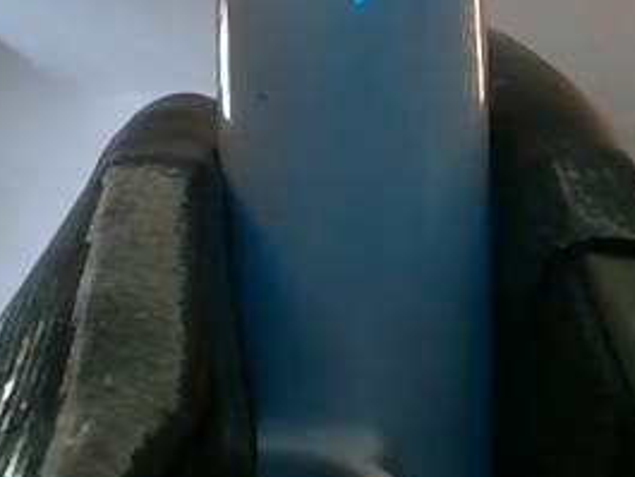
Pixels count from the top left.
**Question:** please estimate depth for the surface at (444, 329)
A) 2.5 cm B) 12.2 cm C) 7.2 cm D) 4.2 cm
**Answer:** C

**Question:** From where this photo was taken, how far away is the surface at (370, 188)?
A) 4.5 cm B) 2.8 cm C) 1.8 cm D) 7.1 cm
**Answer:** D

**Question:** please estimate depth for the surface at (487, 224)
A) 7.3 cm B) 10.3 cm
**Answer:** A

**Question:** Where along the depth axis is the surface at (446, 379), counting from the camera?
A) 13.9 cm B) 7.2 cm
**Answer:** B

**Question:** how far is it the surface at (446, 379) to the surface at (458, 116)
**Answer:** 1.9 cm.

